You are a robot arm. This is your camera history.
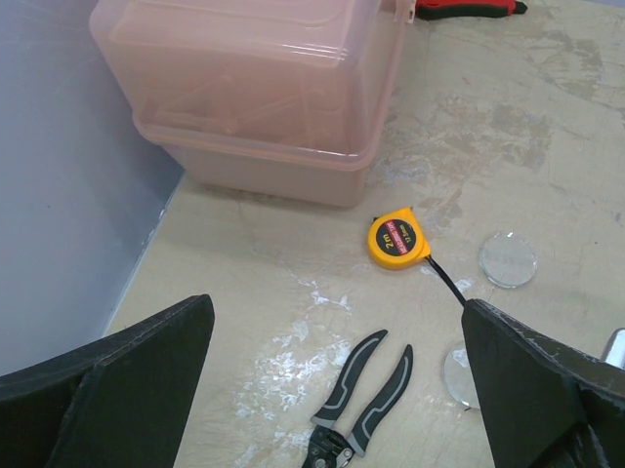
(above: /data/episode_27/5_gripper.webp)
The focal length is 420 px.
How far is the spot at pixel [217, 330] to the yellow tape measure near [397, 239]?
Around 20.0 cm.
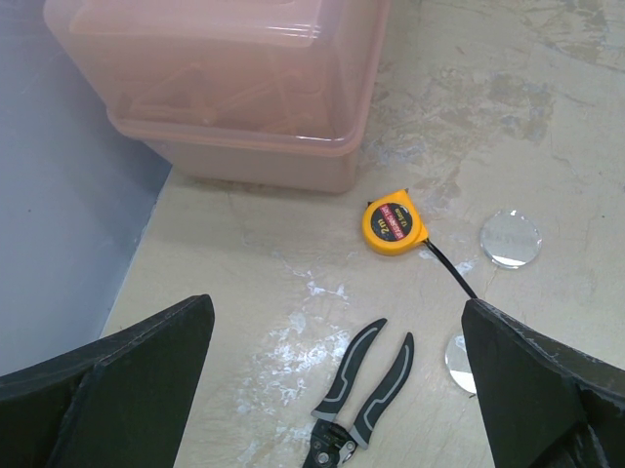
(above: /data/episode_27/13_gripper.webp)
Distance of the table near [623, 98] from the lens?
Looks like 43.1 cm.
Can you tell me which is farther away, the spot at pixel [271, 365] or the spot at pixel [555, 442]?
The spot at pixel [271, 365] is further.
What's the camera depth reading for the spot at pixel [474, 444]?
It's about 34.5 cm away.
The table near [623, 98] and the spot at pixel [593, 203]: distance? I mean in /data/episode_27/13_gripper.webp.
About 13.8 cm, straight-line.
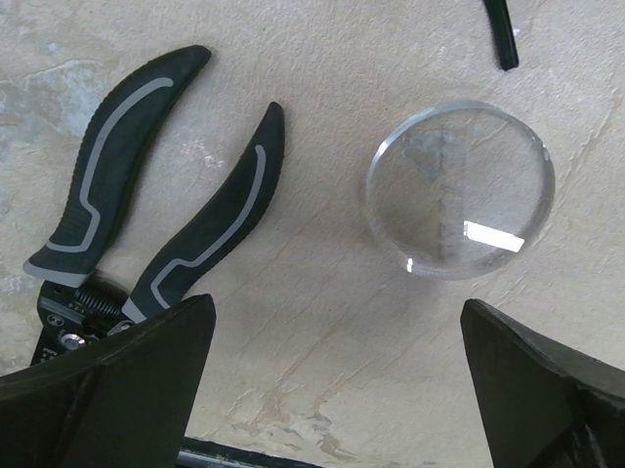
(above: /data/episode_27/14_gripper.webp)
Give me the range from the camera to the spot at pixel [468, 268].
About 15.7 cm.
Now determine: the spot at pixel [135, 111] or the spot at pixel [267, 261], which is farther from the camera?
That's the spot at pixel [267, 261].
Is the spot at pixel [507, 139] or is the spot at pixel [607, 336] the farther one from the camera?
The farther one is the spot at pixel [607, 336].
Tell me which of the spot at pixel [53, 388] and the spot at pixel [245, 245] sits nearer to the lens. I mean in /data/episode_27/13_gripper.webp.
Looks like the spot at pixel [53, 388].
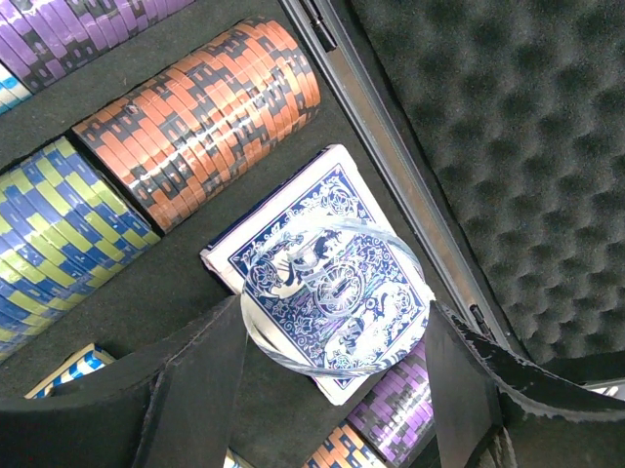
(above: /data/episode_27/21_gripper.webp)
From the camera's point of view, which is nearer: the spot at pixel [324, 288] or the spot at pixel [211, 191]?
The nearer one is the spot at pixel [211, 191].
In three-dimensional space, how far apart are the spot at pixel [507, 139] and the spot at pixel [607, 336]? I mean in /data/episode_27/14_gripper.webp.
Somewhere around 10.7 cm.
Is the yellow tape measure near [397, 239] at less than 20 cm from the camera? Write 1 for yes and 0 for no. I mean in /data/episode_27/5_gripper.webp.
0
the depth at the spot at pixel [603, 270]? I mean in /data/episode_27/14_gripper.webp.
It's about 15.5 cm away.
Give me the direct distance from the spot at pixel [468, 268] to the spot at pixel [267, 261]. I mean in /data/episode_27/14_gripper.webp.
Just about 7.8 cm.
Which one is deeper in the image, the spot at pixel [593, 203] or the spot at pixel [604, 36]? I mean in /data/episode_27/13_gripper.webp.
The spot at pixel [604, 36] is the farther one.
